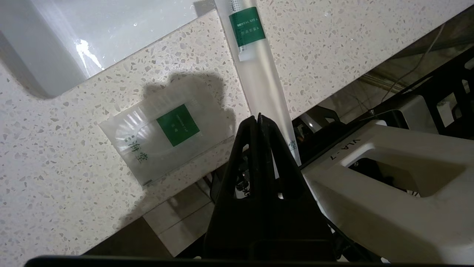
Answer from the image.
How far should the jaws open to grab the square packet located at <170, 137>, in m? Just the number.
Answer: 0.069
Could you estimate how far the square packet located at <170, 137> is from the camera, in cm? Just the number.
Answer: 21.9
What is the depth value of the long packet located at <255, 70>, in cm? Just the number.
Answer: 22.5
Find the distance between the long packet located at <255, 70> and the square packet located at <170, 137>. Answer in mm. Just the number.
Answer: 100
